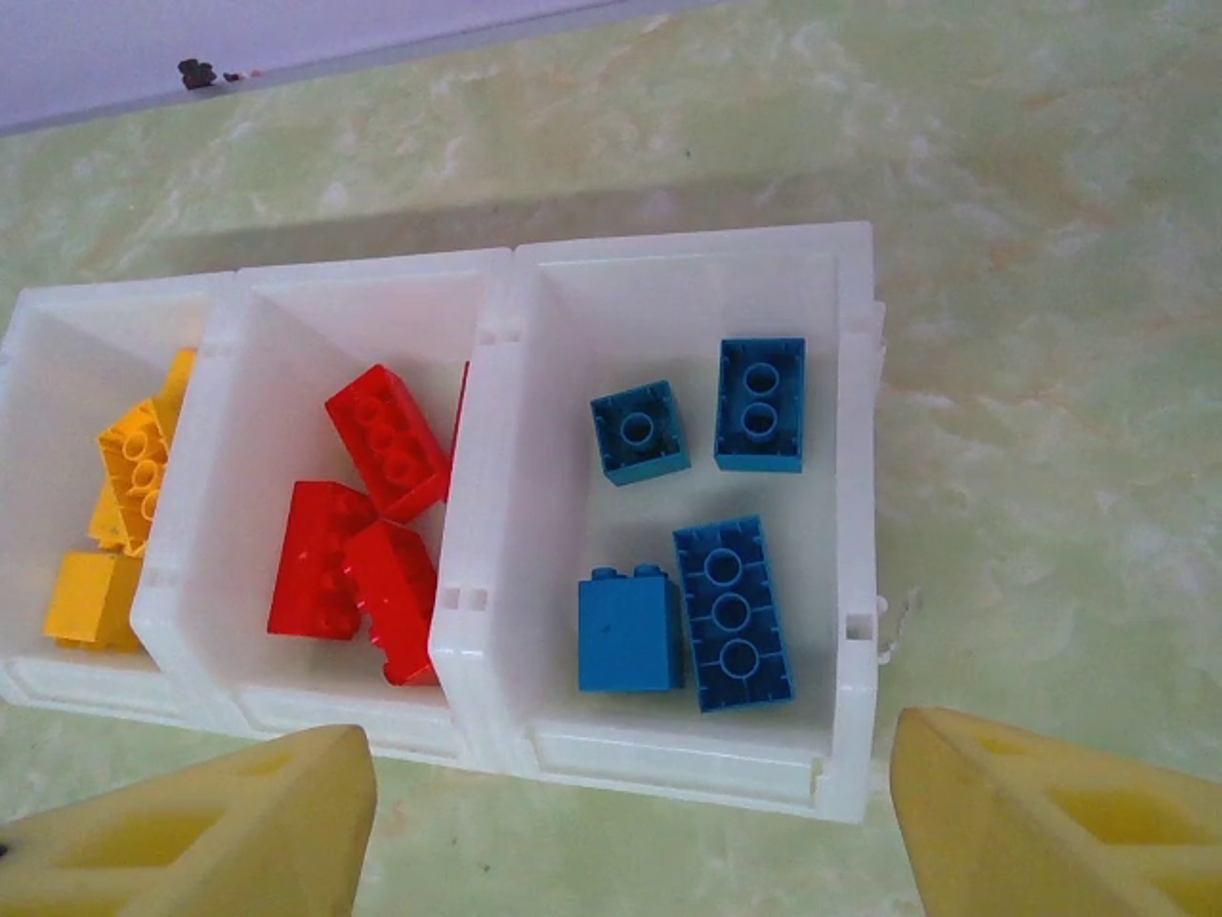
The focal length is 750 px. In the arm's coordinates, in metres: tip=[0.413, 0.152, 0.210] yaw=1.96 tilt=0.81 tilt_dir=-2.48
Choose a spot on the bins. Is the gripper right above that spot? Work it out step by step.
Bins: at (487, 480)
Spot straight below the gripper: (767, 732)
Offset right in the image ~ -0.078 m
Offset up in the image ~ 0.078 m
Image right, in the arm's axes = (cos(yaw), sin(yaw)) = (cos(1.96), sin(1.96)) = (-0.379, 0.925)
Image up, in the arm's axes = (-sin(yaw), cos(yaw)) = (-0.925, -0.379)
Move = offset right * image right + offset up * image up = -0.078 * (-0.379, 0.925) + 0.078 * (-0.925, -0.379) = (-0.043, -0.102) m
New position = tip + move = (0.413, 0.152) + (-0.043, -0.102) = (0.370, 0.050) m
Length of the move = sqrt((-0.043)**2 + (-0.102)**2) = 0.111 m
Lined up (within 0.02 m)? 0.111 >= 0.02, so no
